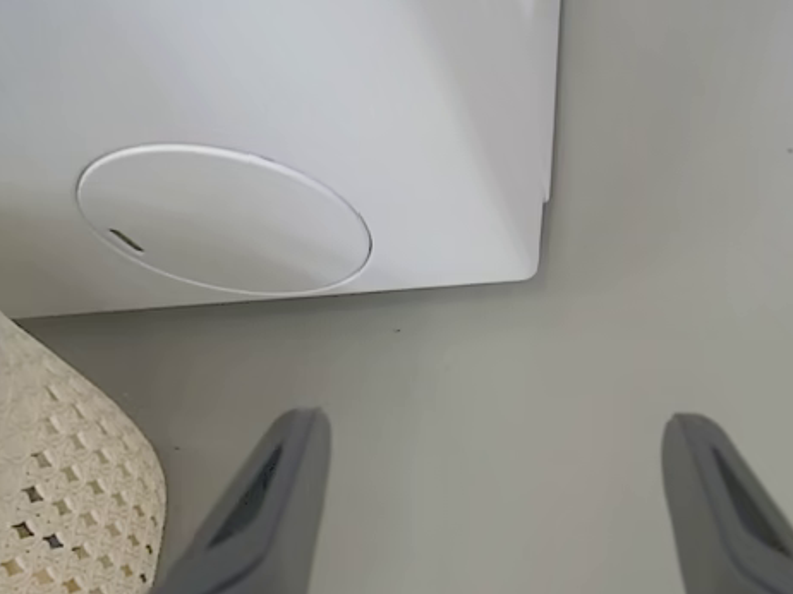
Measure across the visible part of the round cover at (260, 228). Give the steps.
True size ≈ 11.0 cm
Edge pixels: (76, 191), (369, 250)
Size in pixels = √((369 − 76)² + (250 − 191)²) = 299 px
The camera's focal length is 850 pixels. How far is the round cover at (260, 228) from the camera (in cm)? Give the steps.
Depth = focal length × true size / size in pixels = 850 × 11.0 / 299 = 31.3 cm
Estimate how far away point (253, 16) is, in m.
0.221
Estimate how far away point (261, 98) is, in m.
0.253
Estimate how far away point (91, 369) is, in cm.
41.8
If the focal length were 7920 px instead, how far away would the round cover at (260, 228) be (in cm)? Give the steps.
Depth = focal length × true size / size in pixels = 7920 × 11.0 / 299 = 291.4 cm
